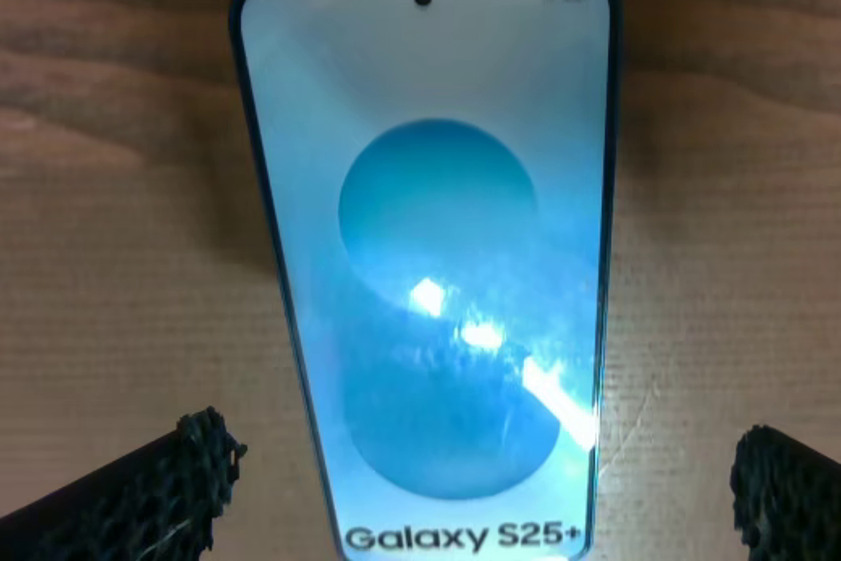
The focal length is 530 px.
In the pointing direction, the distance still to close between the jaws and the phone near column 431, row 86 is 4 centimeters.
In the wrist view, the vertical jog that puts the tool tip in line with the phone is 6 centimeters up.
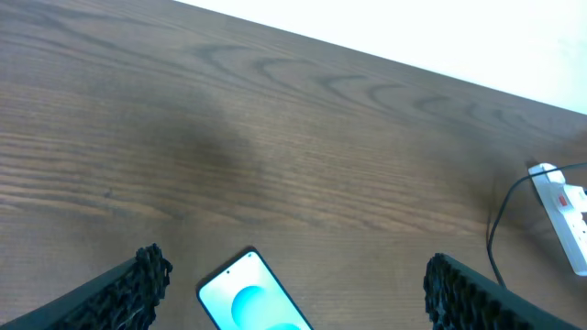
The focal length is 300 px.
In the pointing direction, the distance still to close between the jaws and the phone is 14 centimeters.
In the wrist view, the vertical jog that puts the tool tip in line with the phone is 19 centimeters down.
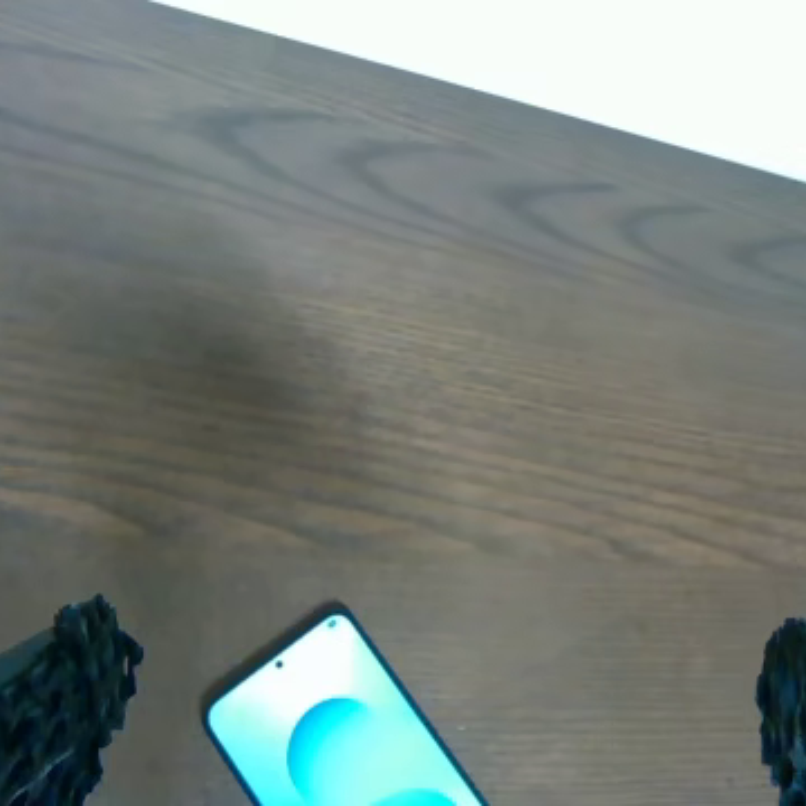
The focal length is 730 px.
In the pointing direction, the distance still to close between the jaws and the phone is 14 centimeters.
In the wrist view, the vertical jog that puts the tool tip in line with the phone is 19 centimeters down.
